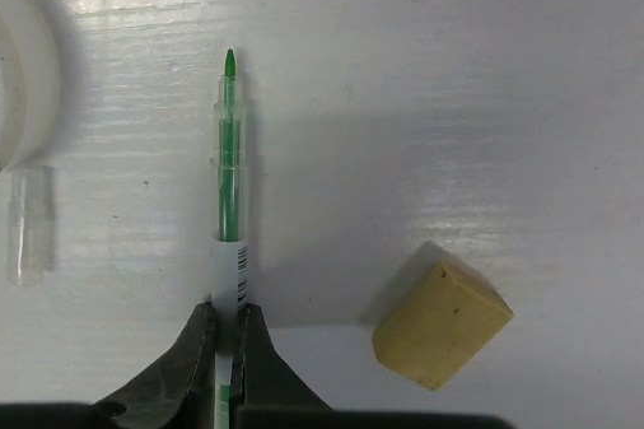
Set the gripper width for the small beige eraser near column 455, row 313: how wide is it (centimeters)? Around 2.4 centimeters
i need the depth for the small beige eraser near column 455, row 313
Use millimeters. Around 133 millimeters
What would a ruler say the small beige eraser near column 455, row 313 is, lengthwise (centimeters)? Around 3.4 centimeters
